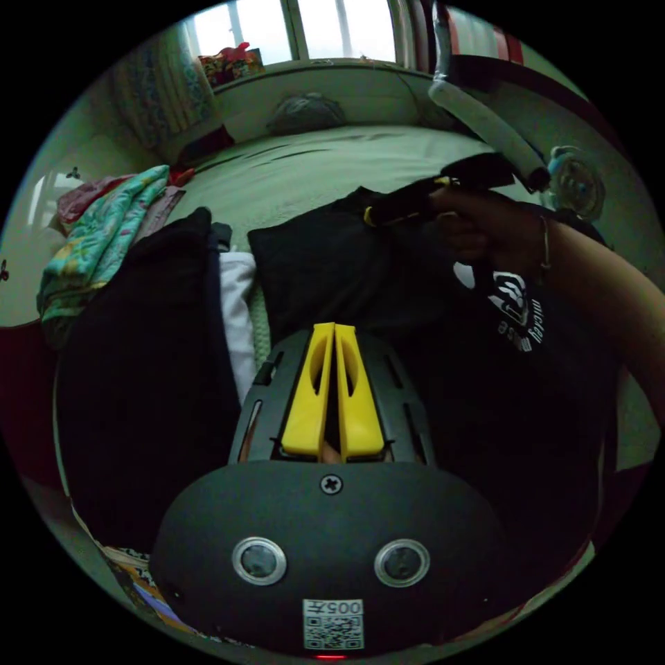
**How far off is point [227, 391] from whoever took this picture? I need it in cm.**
16.3 centimeters

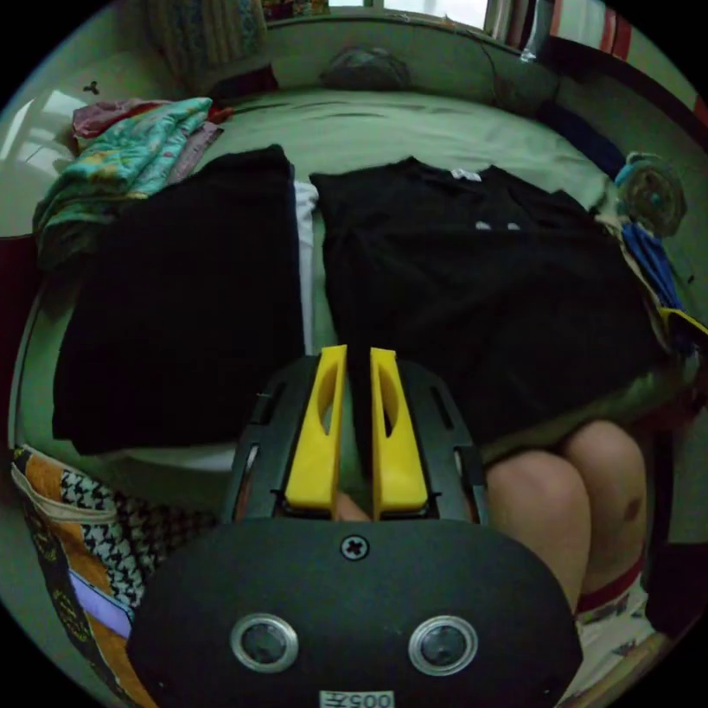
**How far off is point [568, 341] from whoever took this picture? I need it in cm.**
31.2 centimeters

